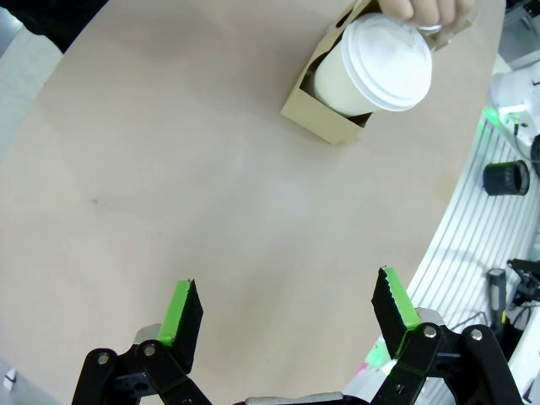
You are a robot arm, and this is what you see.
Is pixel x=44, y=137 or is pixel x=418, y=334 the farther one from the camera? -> pixel x=44, y=137
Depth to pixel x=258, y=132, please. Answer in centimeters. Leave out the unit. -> 37.8
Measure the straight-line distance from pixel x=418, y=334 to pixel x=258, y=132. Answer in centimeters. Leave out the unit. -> 32.9
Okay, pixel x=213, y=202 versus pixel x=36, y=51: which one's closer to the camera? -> pixel x=213, y=202
